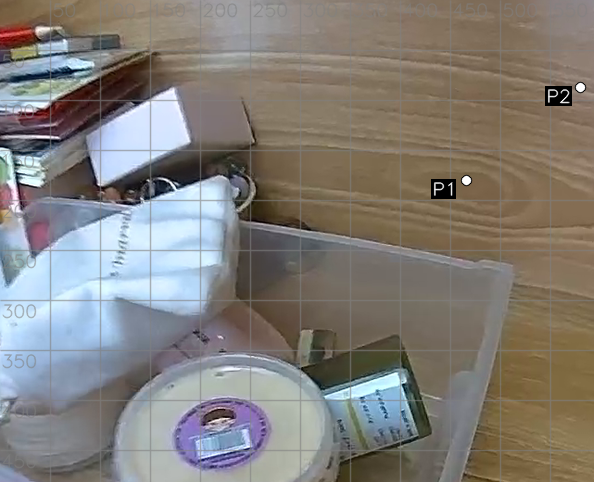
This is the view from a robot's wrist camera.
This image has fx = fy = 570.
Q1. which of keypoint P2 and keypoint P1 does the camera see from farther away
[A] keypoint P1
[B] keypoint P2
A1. [A] keypoint P1

